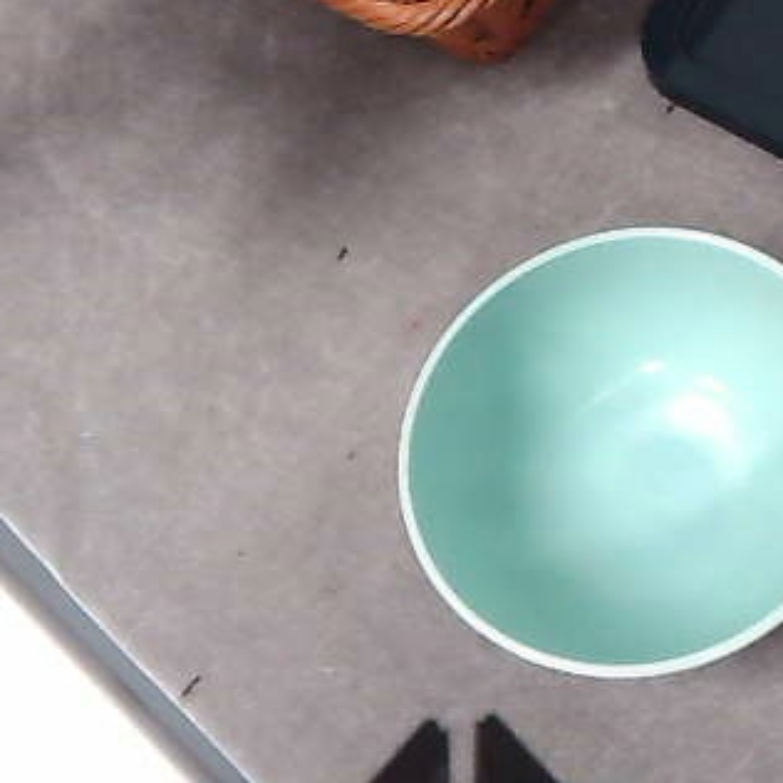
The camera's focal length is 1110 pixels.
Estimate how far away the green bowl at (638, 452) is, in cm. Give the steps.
Actual size ≈ 12.3 cm
Edge pixels: (636, 229), (636, 675)
Apparent size = 675 - 229 = 446 px
Depth = focal length × actual size / apparent size = 1110 × 12.3 / 446 = 30.6 cm
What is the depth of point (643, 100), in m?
0.378
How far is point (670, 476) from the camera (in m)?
0.333
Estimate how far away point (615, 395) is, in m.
0.340
